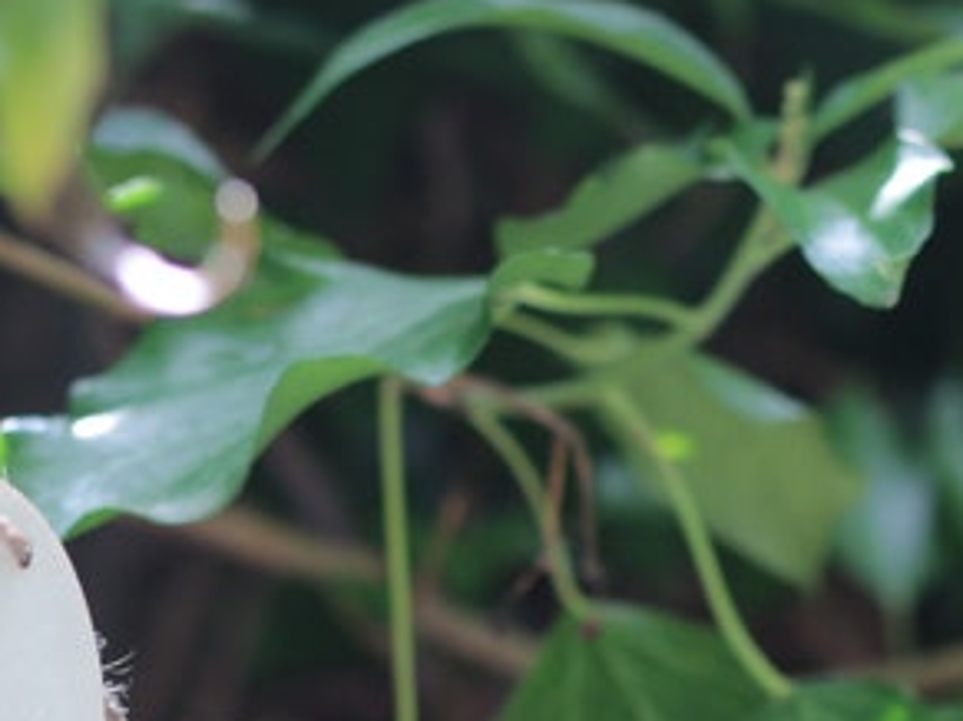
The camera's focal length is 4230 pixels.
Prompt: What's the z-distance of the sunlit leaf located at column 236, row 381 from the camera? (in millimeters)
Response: Its depth is about 708 millimeters.

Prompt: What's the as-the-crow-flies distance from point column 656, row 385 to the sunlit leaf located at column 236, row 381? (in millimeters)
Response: Just about 153 millimeters.

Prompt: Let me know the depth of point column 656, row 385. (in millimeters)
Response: I'd say 843 millimeters.

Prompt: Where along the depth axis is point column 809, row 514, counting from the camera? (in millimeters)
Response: I'd estimate 891 millimeters.

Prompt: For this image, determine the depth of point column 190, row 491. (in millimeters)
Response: 677 millimeters or so.

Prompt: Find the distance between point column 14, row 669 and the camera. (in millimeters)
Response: 622 millimeters or so.

